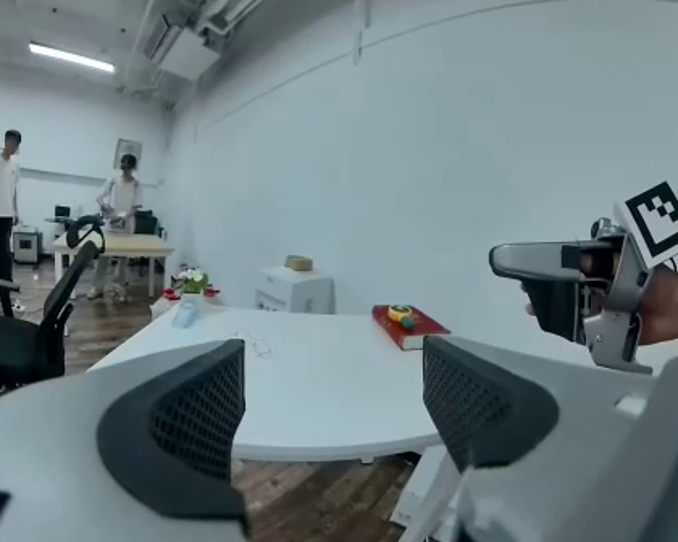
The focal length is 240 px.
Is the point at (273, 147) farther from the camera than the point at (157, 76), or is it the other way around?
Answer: It's the point at (157, 76).
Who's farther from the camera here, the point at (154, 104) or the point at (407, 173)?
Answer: The farther one is the point at (154, 104).
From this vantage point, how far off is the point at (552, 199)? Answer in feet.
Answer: Somewhere near 2.2 ft.
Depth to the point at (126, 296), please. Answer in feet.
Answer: About 8.3 ft.
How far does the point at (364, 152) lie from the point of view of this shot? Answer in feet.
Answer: Somewhere near 3.7 ft.
